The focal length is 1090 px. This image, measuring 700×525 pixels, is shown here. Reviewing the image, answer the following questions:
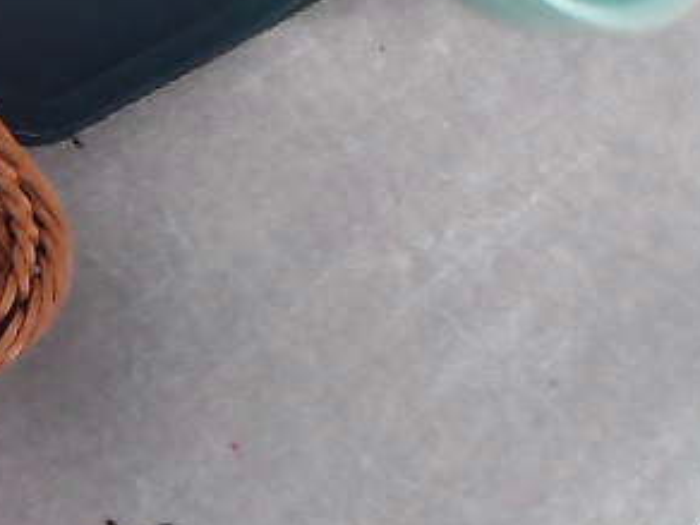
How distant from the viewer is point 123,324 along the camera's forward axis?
0.361 metres

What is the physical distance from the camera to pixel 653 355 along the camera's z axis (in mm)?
430

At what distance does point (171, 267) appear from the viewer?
1.218 feet

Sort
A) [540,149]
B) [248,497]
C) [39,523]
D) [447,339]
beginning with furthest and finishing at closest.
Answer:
[540,149]
[447,339]
[248,497]
[39,523]

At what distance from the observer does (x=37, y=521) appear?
33.7 centimetres

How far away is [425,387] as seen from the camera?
392 mm

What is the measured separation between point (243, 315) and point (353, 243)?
0.049m

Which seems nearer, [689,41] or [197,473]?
[197,473]

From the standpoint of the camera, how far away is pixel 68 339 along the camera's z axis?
1.161ft

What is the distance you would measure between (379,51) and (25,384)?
0.176 metres

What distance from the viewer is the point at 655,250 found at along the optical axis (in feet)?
1.459

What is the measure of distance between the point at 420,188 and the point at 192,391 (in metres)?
0.115

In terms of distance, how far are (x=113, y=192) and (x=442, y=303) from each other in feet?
0.393

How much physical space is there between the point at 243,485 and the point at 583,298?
15.4cm

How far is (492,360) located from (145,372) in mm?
125

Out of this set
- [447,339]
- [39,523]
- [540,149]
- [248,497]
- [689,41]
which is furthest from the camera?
[689,41]

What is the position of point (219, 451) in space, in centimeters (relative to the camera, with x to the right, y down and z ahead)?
(-4.1, 6.1, 36.0)

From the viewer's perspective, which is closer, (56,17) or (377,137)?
(56,17)

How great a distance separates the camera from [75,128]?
0.368 metres

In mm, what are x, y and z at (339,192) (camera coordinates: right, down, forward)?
(-4, -25, 400)

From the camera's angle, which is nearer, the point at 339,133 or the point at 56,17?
the point at 56,17

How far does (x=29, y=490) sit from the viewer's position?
33.9cm

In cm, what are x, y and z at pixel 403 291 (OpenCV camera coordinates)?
(2.0, 1.1, 39.9)
